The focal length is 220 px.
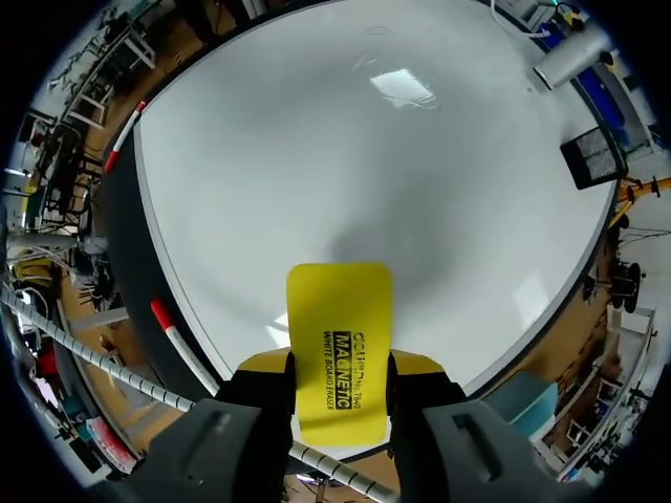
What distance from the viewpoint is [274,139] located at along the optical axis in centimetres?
18.2

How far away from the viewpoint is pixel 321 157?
0.180m

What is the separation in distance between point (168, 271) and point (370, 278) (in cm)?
22.0

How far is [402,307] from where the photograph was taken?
17.6cm

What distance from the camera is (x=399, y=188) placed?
0.177 metres

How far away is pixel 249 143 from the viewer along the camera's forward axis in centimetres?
18.3

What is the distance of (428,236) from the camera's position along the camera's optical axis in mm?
175

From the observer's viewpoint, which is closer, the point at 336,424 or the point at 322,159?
the point at 336,424

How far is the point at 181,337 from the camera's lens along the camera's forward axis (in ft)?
0.614

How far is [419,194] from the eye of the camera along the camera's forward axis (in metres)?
0.176

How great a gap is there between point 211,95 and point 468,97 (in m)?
0.312

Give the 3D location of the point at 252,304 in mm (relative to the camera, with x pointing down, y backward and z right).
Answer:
(42, -181, -78)

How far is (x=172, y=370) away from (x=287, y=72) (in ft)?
1.267

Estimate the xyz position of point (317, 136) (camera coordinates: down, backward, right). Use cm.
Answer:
(-11.0, -18.0, -2.2)

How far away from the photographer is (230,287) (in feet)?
0.596

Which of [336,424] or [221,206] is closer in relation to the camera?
[336,424]

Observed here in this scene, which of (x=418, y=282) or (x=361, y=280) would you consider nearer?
(x=361, y=280)

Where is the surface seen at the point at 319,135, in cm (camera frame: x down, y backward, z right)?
(-11.1, -18.0, -2.0)

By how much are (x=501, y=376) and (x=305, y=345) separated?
0.231 meters

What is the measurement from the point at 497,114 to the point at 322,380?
0.310m

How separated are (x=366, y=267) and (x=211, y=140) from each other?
22.0cm
